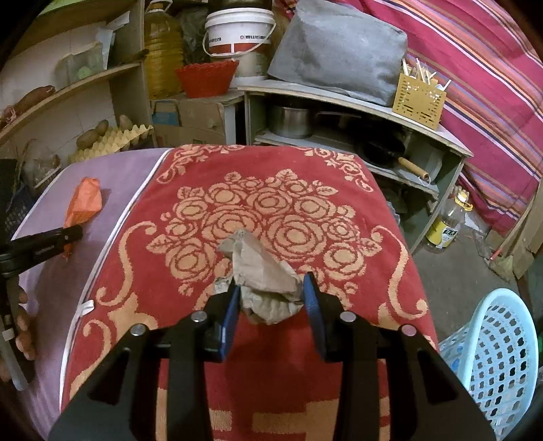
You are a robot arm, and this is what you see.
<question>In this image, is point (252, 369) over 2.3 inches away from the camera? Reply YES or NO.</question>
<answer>YES.</answer>
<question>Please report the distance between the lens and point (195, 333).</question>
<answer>Roughly 67 millimeters.</answer>
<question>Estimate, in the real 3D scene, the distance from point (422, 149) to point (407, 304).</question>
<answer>Roughly 660 millimeters.</answer>
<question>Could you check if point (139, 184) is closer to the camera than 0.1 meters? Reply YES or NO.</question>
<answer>NO.</answer>
